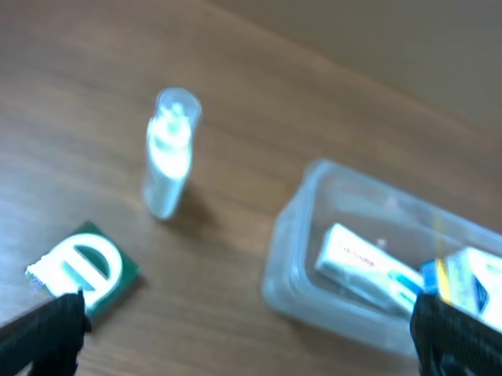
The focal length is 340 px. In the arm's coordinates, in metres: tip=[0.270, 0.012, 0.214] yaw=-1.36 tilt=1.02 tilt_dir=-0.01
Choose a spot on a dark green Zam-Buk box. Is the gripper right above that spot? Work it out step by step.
Dark green Zam-Buk box: pixel (86, 264)
Where the gripper would land: (159, 357)
Offset right in the image ≈ -0.069 m
Offset up in the image ≈ 0.063 m
Image right, in the arm's axes = (cos(yaw), sin(yaw)) = (cos(-1.36), sin(-1.36)) = (0.209, -0.978)
Image up, in the arm's axes = (-sin(yaw), cos(yaw)) = (0.978, 0.209)
Move = offset right × image right + offset up × image up = -0.069 × (0.209, -0.978) + 0.063 × (0.978, 0.209) = (0.047, 0.081) m
Goal = tip + move = (0.270, 0.012) + (0.047, 0.081) = (0.317, 0.093) m
Distance to move = √(0.047² + 0.081²) = 0.094 m
Lined up (within 0.02 m)? 0.094 ≥ 0.02, so no
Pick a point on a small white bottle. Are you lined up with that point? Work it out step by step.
Small white bottle: pixel (172, 126)
Where the gripper would land: (159, 357)
Offset right in the image ≈ -0.023 m (as if seen from straight overhead; perspective puts the point's pixel right of the landing spot)
Offset up in the image ≈ 0.144 m
Image right, in the arm's axes = (cos(yaw), sin(yaw)) = (cos(-1.36), sin(-1.36)) = (0.209, -0.978)
Image up, in the arm's axes = (-sin(yaw), cos(yaw)) = (0.978, 0.209)
Move = offset right × image right + offset up × image up = -0.023 × (0.209, -0.978) + 0.144 × (0.978, 0.209) = (0.136, 0.053) m
Goal = tip + move = (0.270, 0.012) + (0.136, 0.053) = (0.406, 0.065) m
Distance to move = √(0.136² + 0.053²) = 0.146 m
Lined up (within 0.02 m)? 0.146 ≥ 0.02, so no
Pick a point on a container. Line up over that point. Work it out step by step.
Container: pixel (420, 233)
Where the gripper would land: (159, 357)
Offset right in the image ≈ 0.256 m
Offset up in the image ≈ 0.124 m
Image right, in the arm's axes = (cos(yaw), sin(yaw)) = (cos(-1.36), sin(-1.36)) = (0.209, -0.978)
Image up, in the arm's axes = (-sin(yaw), cos(yaw)) = (0.978, 0.209)
Move = offset right × image right + offset up × image up = 0.256 × (0.209, -0.978) + 0.124 × (0.978, 0.209) = (0.175, -0.224) m
Goal = tip + move = (0.270, 0.012) + (0.175, -0.224) = (0.445, -0.212) m
Distance to move = √(0.175² + (-0.224)²) = 0.284 m
Lined up to begin with (within 0.02 m)? 0.284 ≥ 0.02, so no
